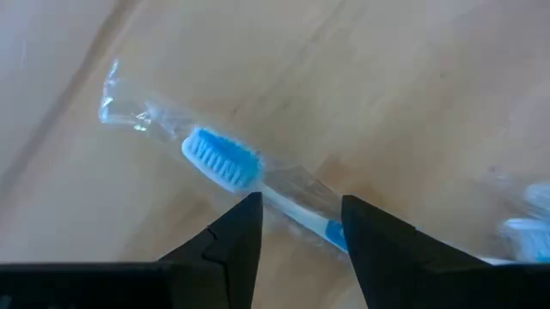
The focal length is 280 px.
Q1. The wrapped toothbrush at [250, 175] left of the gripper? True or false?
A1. True.

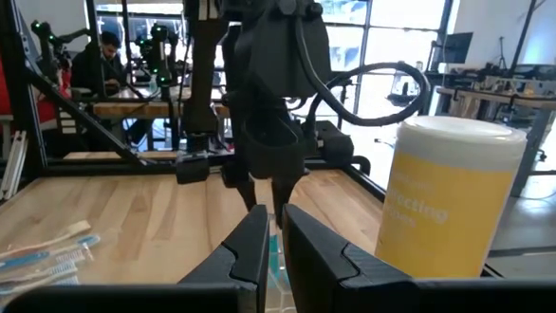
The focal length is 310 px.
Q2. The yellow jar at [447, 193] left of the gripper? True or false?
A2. False.

